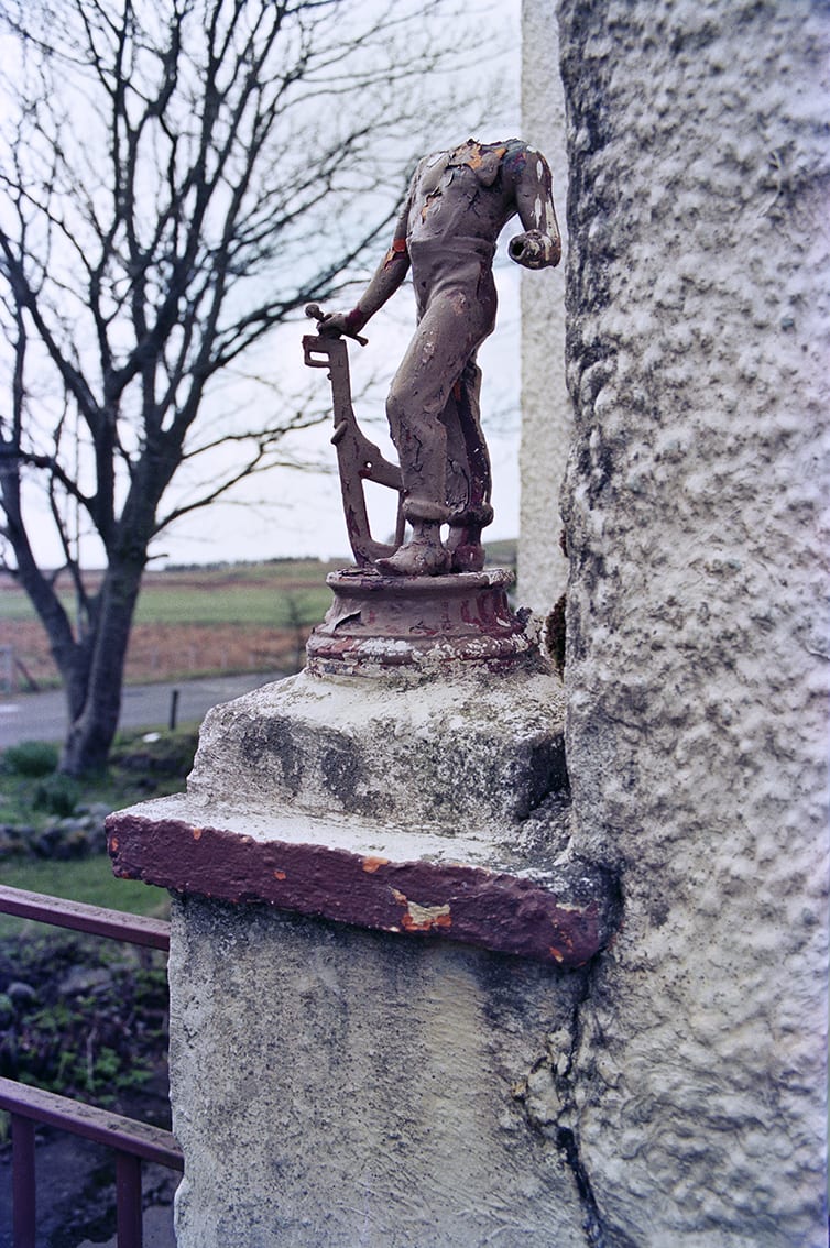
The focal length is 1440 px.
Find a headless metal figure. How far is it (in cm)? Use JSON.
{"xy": [454, 334], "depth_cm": 139.3}
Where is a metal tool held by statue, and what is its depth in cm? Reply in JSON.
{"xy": [355, 448], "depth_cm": 150.9}
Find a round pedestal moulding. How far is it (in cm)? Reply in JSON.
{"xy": [417, 623], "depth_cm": 140.7}
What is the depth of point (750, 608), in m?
1.14
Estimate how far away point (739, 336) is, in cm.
113.9
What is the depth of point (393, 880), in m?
1.24
